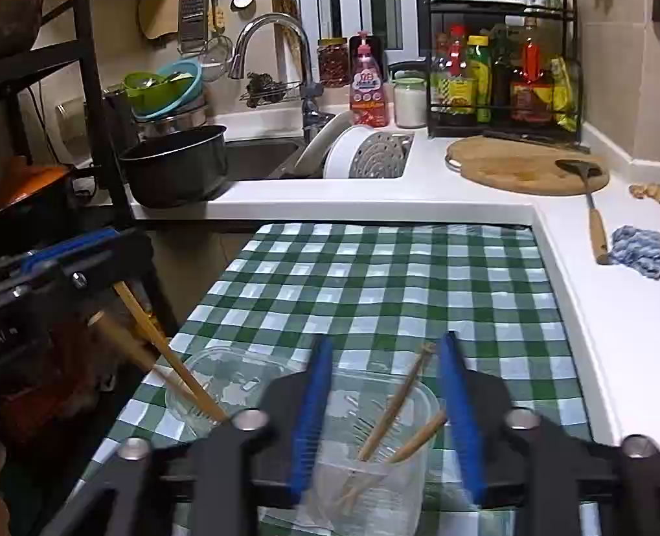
distance from camera to the surface at column 427, row 245 (centimetres):
61.1
dist the surface at column 466, row 205 to the surface at column 631, row 312 (centimetres):
33.5
the surface at column 241, row 128 z-depth (centimetres):
125.4
farther from camera (the surface at column 631, row 312 vs the surface at column 466, row 205):
surface at column 466, row 205
distant one of the surface at column 508, row 517, the surface at column 303, row 131:
surface at column 303, row 131
the surface at column 425, row 23 depth value (centimetres):
102.2
3D dist the surface at column 427, row 245 to the surface at column 303, row 131 (centimetres):
62.3
